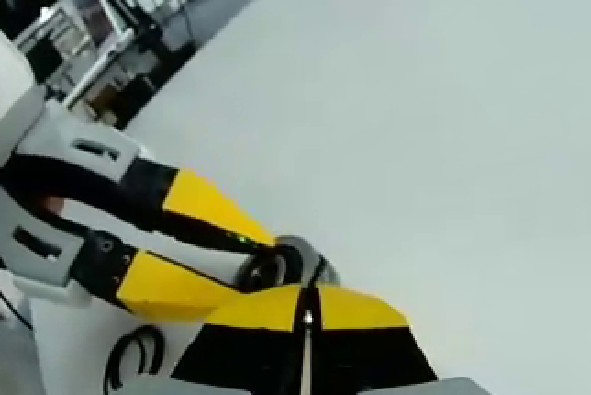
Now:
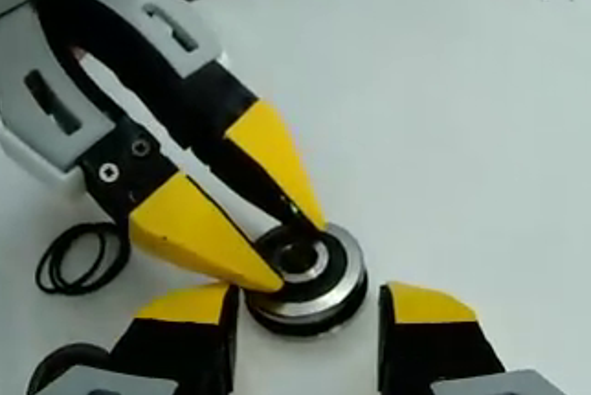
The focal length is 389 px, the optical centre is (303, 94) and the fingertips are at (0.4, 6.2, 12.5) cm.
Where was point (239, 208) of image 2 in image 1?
[209, 258]
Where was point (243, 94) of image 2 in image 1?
[164, 172]
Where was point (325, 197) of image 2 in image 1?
[269, 219]
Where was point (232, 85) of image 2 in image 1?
[154, 169]
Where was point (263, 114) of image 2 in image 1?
[187, 179]
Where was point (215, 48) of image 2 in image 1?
[133, 148]
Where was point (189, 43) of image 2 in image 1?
[114, 153]
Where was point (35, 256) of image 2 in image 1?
[97, 378]
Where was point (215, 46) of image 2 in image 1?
[133, 146]
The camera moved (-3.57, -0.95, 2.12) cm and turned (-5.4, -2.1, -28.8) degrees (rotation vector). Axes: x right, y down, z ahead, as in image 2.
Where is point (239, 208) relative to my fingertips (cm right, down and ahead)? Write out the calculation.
Match in image 1: (209, 258)
Lens distortion: too large to triangulate
Depth ≈ 17.6 cm
Right of the camera ≈ -3.0 cm
Down from the camera ≈ 5.4 cm
From the fingertips = (right, down, depth) - fingertips = (-3.0, 5.4, 17.6) - (0.4, 6.2, 12.5) = (-3.4, -0.8, 5.1) cm
Is that point where the fingertips would close? no
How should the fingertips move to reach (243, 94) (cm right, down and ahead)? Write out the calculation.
Match in image 1: (164, 172)
Lens distortion: too large to triangulate
Depth ≈ 13.2 cm
Right of the camera = (x - centre x) · depth / focal length = (243 - 303) · 13.2 / 389 = -2.0 cm
Down from the camera = (y - centre y) · depth / focal length = (94 - 94) · 13.2 / 389 = 0.0 cm
From the fingertips = (right, down, depth) - fingertips = (-2.0, 0.0, 13.2) - (0.4, 6.2, 12.5) = (-2.4, -6.2, 0.7) cm
Is that point where the fingertips would close? no
